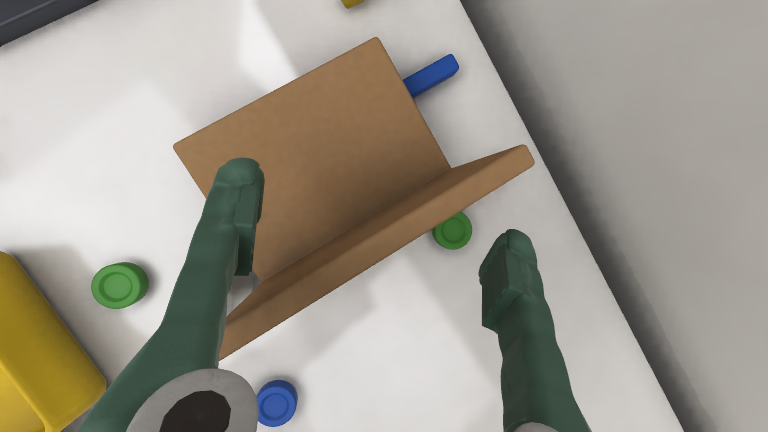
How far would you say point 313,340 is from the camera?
0.23 m

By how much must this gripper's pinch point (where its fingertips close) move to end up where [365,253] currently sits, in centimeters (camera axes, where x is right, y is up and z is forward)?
(-0.6, -1.1, -2.5)

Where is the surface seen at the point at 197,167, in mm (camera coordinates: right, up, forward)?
(-108, 28, 176)

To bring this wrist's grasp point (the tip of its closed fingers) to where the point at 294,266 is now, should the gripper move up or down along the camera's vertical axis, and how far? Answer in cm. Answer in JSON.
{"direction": "down", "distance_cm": 2.4}

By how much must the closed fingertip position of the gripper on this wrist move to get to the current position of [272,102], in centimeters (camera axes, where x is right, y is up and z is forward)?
(-6.5, 7.0, 4.5)

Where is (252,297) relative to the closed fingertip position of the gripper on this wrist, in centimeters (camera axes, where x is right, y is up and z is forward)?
(-5.8, -3.4, 0.2)

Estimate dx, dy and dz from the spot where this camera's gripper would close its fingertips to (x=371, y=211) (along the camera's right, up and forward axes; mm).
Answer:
(-7, 6, 55)

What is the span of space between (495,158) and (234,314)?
0.393 feet

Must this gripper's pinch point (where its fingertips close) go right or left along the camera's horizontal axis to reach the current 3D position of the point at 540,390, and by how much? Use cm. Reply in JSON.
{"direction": "right", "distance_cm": 3.9}

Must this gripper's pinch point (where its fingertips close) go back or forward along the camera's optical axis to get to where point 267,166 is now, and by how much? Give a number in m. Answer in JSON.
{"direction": "forward", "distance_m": 0.046}

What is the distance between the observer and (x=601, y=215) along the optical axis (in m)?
0.26

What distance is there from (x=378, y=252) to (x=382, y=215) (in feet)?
0.16

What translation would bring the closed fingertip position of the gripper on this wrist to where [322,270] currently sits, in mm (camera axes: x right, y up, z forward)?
(-21, -17, -26)

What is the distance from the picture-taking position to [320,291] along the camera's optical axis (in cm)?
10.9

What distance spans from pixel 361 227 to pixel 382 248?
0.164 feet

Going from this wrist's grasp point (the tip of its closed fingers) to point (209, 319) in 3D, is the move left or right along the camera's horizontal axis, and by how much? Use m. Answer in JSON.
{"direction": "left", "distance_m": 0.036}

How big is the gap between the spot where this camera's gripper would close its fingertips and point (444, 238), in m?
0.11

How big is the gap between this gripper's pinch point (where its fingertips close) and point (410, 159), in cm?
7.2

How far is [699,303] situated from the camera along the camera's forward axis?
22.1 cm

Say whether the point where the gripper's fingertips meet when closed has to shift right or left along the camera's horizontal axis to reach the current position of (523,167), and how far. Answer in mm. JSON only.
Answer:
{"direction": "right", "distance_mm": 55}
